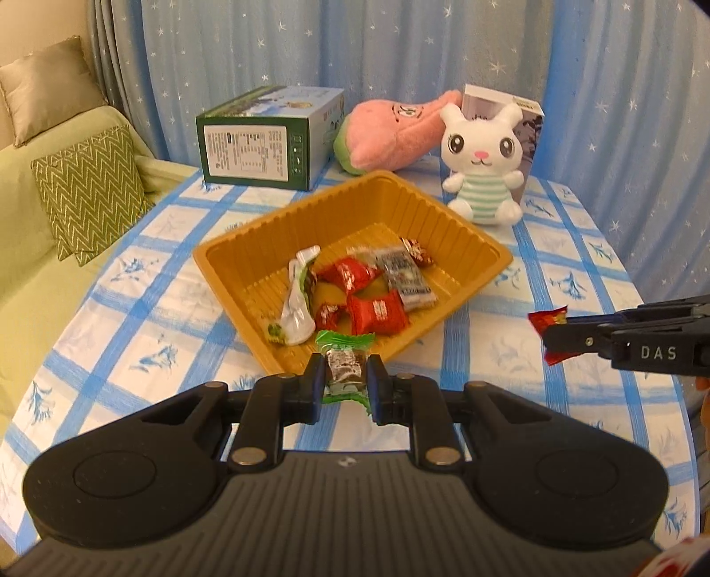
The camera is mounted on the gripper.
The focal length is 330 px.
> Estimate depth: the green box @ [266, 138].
47.3 centimeters
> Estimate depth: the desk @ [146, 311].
33.8 centimeters
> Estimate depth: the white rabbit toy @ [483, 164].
41.9 centimeters
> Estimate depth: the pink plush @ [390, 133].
50.0 centimeters
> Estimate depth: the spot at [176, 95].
96.5 centimeters
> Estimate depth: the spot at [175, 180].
102.0 centimeters
